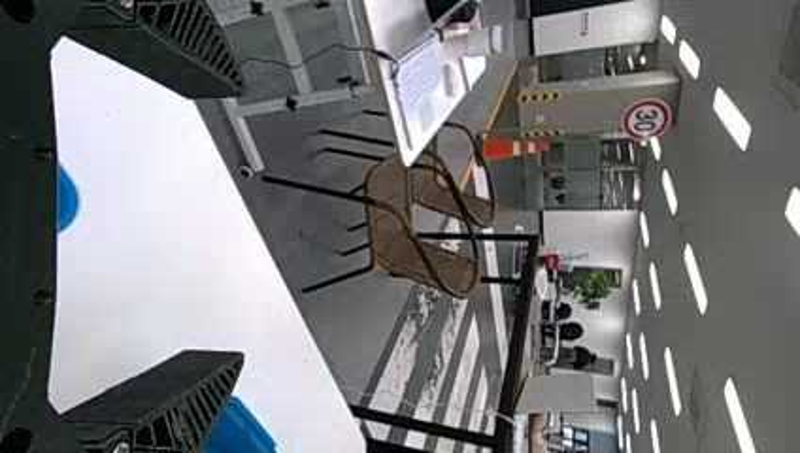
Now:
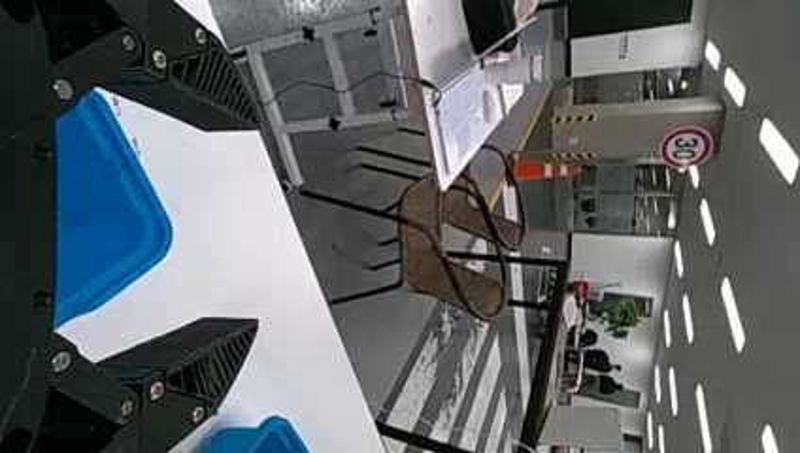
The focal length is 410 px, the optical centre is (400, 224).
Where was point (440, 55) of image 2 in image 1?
[397, 26]
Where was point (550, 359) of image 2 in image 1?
[523, 331]
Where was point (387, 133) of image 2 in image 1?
[352, 115]
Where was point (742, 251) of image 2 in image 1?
[702, 218]
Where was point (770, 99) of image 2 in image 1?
[722, 68]
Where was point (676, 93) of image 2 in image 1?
[636, 68]
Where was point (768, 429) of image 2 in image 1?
[730, 382]
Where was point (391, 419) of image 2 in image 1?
[373, 403]
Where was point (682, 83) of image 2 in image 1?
[640, 59]
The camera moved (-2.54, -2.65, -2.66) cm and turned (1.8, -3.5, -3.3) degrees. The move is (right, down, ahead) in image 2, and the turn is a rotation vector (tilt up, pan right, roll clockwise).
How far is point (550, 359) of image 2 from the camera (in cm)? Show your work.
Match in image 1: (523, 331)
Lens distortion: small
Corrected for the turn = (523, 331) rotated by (-1.8, 3.5, 3.3) degrees = (545, 355)
Disparity in x = 545 - 550 = -5 px, too small to triangulate
Estimated depth ≈ 159.2 cm
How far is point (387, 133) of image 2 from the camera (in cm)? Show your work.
Match in image 1: (352, 115)
Lens distortion: small
Corrected for the turn = (352, 115) rotated by (-1.8, 3.5, 3.3) degrees = (383, 127)
Disparity in y = 127 - 133 = -6 px, too small to triangulate
Estimated depth ≈ 229.7 cm
